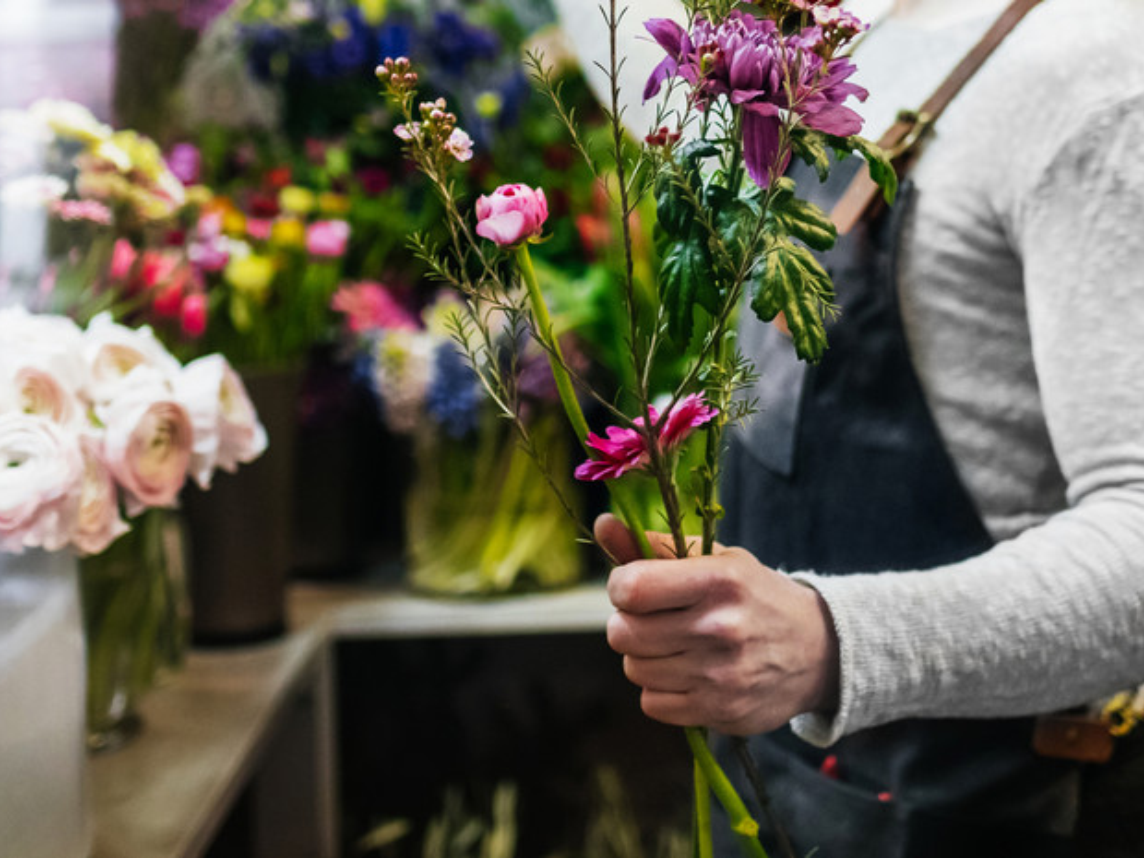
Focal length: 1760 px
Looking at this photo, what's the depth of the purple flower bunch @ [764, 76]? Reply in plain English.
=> Seen from the camera, the purple flower bunch @ [764, 76] lies at a depth of 782 mm.
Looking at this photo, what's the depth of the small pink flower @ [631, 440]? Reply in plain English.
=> Seen from the camera, the small pink flower @ [631, 440] lies at a depth of 820 mm.
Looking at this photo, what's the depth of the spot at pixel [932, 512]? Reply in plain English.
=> Seen from the camera, the spot at pixel [932, 512] lies at a depth of 1084 mm.
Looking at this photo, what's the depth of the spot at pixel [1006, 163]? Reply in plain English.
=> Seen from the camera, the spot at pixel [1006, 163] lies at a depth of 1029 mm.
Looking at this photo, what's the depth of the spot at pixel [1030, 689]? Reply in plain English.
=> Seen from the camera, the spot at pixel [1030, 689] lies at a depth of 970 mm.
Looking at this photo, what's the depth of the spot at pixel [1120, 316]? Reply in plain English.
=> Seen from the camera, the spot at pixel [1120, 316] lies at a depth of 970 mm.
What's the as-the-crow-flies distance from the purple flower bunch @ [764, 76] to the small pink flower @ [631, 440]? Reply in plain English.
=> The direct distance between the purple flower bunch @ [764, 76] and the small pink flower @ [631, 440] works out to 175 mm.
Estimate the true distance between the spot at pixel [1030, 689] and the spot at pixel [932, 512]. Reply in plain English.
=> The straight-line distance between the spot at pixel [1030, 689] and the spot at pixel [932, 512] is 149 mm.
